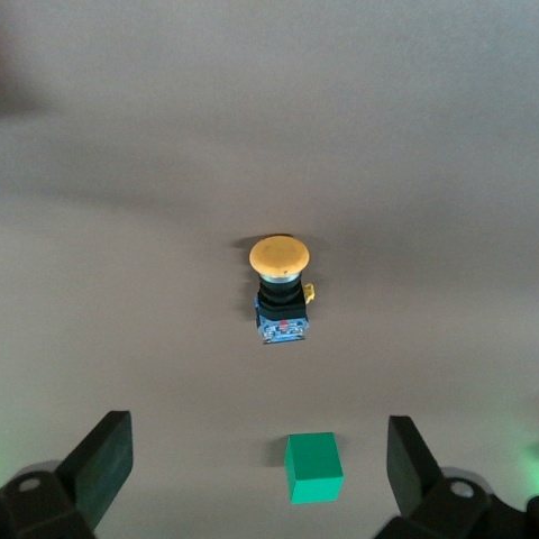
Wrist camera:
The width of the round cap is 3.8 cm.
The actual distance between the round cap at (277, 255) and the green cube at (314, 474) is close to 25.6 cm.
